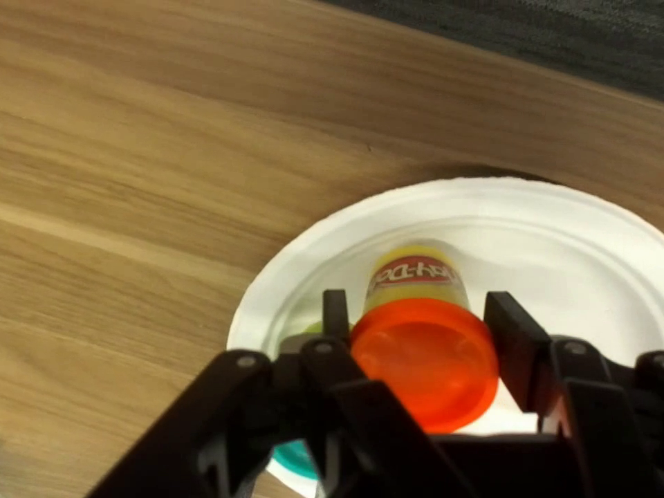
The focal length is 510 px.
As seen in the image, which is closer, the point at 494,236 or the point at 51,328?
the point at 494,236

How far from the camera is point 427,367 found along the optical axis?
0.16 metres

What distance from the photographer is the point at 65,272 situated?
0.25 meters

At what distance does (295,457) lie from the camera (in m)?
0.21

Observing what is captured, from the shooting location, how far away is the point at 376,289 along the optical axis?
0.605 feet

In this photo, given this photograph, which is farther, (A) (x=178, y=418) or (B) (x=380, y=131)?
(B) (x=380, y=131)

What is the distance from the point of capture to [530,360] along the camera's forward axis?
0.13 m

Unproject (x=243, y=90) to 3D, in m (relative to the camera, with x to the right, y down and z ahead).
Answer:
(-0.034, -0.061, 0.196)

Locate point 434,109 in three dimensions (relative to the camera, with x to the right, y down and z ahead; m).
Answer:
(0.038, -0.052, 0.190)

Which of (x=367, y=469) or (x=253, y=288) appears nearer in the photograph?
(x=367, y=469)

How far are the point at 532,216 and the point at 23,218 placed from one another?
228mm

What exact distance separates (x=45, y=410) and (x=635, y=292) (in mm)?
326

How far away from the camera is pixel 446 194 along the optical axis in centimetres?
18.4

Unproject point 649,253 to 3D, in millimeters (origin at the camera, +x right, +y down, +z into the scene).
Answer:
(118, 2, 190)

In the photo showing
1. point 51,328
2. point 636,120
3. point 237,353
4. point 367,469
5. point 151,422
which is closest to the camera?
point 367,469

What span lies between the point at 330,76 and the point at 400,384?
11.3 cm

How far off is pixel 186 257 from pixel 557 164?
16.5 cm

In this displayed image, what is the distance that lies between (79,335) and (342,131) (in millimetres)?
184

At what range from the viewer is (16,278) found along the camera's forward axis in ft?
0.85

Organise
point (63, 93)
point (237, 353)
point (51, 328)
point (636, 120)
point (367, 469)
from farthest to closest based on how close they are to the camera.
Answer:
point (51, 328)
point (63, 93)
point (636, 120)
point (237, 353)
point (367, 469)

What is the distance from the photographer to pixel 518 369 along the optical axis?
0.463 feet

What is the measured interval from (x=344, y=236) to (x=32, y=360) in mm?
208

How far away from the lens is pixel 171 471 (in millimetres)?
84
